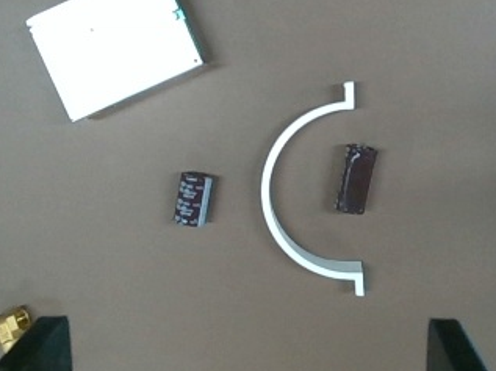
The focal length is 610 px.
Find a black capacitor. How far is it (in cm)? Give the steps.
Pixel: (196, 198)
Edge pixels: (188, 226), (198, 173)
Apparent size = √((198 − 188)² + (226 − 173)²) = 54 px
Actual size ≈ 5.1 cm
Depth = focal length × actual size ÷ apparent size = 610 × 5.1 ÷ 54 = 57.6 cm
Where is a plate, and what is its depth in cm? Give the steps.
Pixel: (116, 39)
Edge pixels: (48, 71), (182, 11)
Apparent size = √((182 − 48)² + (71 − 11)²) = 147 px
Actual size ≈ 13.1 cm
Depth = focal length × actual size ÷ apparent size = 610 × 13.1 ÷ 147 = 54.4 cm
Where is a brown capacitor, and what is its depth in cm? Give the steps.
Pixel: (354, 179)
Edge pixels: (349, 212), (363, 144)
Apparent size = √((363 − 349)² + (212 − 144)²) = 69 px
Actual size ≈ 6.3 cm
Depth = focal length × actual size ÷ apparent size = 610 × 6.3 ÷ 69 = 55.7 cm
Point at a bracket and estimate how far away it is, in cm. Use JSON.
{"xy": [268, 193], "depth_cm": 55.8}
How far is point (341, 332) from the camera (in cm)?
59.4
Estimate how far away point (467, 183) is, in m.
0.58
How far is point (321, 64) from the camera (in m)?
0.57
